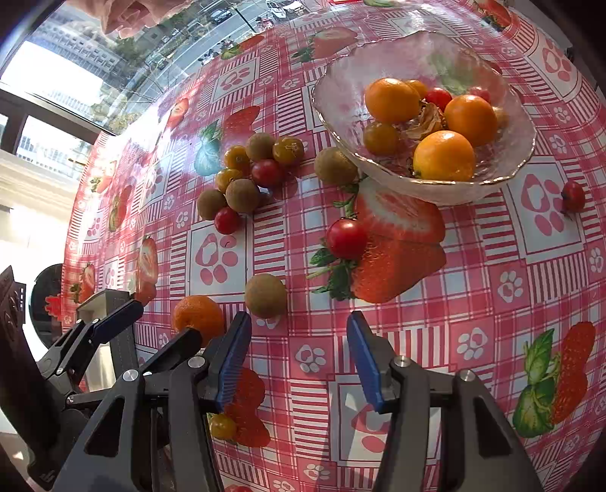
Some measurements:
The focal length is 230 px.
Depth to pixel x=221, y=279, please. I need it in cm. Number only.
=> 17.5
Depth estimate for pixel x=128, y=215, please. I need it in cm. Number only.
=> 27.9
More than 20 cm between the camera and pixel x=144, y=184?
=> Yes.
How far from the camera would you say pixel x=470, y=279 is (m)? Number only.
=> 0.103
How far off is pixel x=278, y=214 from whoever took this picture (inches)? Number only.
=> 6.4
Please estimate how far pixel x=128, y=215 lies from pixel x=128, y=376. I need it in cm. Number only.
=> 30.8
